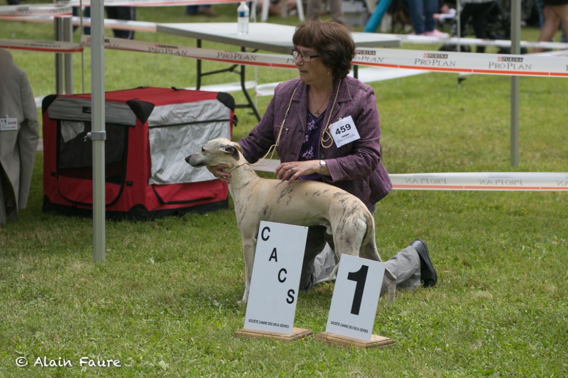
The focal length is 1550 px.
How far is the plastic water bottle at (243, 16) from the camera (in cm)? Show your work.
Edges: (243, 1), (243, 34)
Real span ≈ 30.5 cm
Apparent span = 34 - 1 = 33 px
Distance = focal length * real span / apparent span = 1550 * 30.5 / 33 = 1432.6 cm
